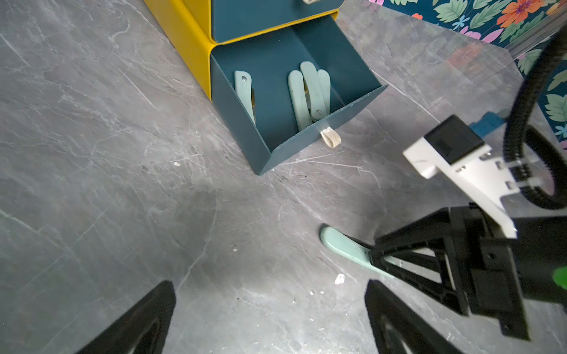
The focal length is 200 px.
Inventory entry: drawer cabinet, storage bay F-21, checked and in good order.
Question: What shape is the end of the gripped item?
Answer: Rounded

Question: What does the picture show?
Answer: A robot gripper holds a pale green item near an open dark blue drawer on a grey marbled surface.

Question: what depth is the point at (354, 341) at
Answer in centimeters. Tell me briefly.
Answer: Approximately 20.0 cm.

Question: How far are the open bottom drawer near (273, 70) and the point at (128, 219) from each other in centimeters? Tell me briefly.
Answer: Roughly 24.9 cm in a straight line.

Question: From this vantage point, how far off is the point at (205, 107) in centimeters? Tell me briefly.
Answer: It's about 24.4 cm away.

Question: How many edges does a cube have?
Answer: A cube has twelve edges.

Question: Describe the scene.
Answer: A black robot gripper holds a pale green, rounded-ended item over a grey marbled surface. Nearby, a yellow and dark blue unit has an open drawer with several similar pale items inside. Colourful floral fabric or paper shows in the top right corner.

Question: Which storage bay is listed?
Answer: F-21

